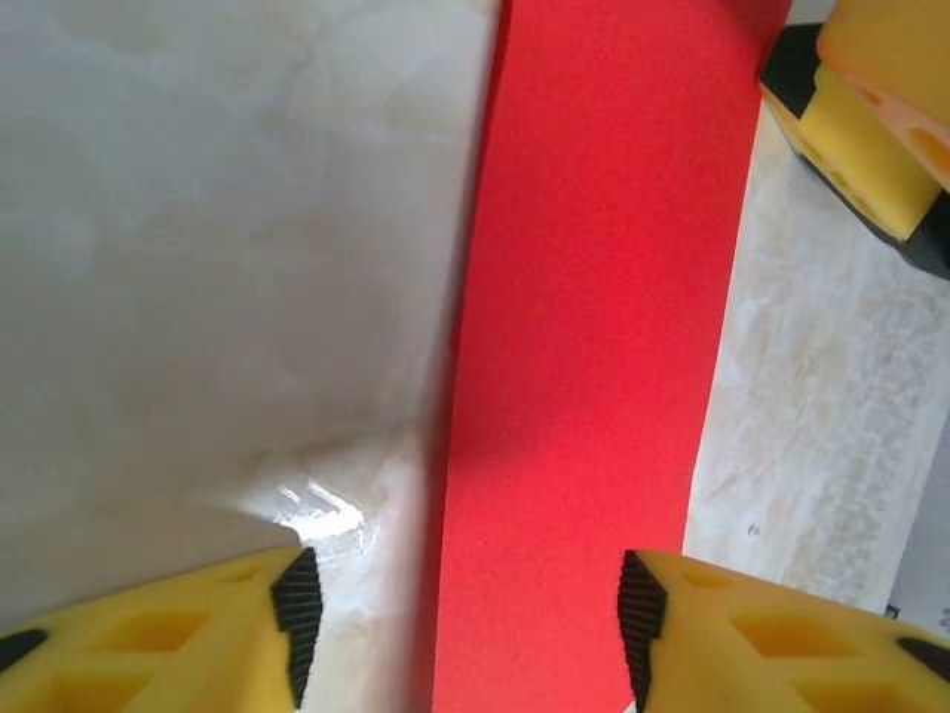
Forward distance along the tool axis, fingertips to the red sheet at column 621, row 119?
about 0.059 meters
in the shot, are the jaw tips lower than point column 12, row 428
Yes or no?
yes
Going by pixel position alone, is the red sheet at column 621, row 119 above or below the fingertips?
above
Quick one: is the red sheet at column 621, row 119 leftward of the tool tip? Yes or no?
no
